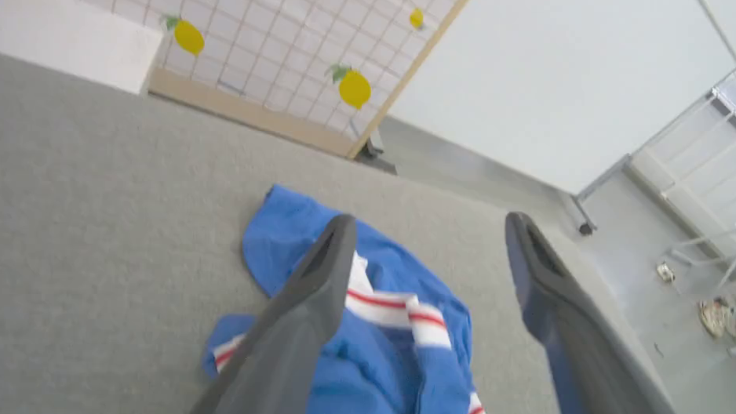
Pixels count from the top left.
Q1. the depth at the surface at (512, 152)? Answer in cm.
A1. 142 centimetres

Q2. In three-dimensional space, how far apart are the surface at (512, 152) and the surface at (479, 334)? Answer in cm.
A2. 121 centimetres

Q3. More than 100 centimetres between the camera and the surface at (308, 18)? Write 1 for yes and 0 for no.
A3. 0

Q4. Would the surface at (468, 276) be more than 20 centimetres from the camera in this shot? Write 1 for yes and 0 for no.
A4. 1

Q5. Answer this for the image: the surface at (546, 124) closer to the camera than the surface at (479, 334)? Write 1 for yes and 0 for no.
A5. 0

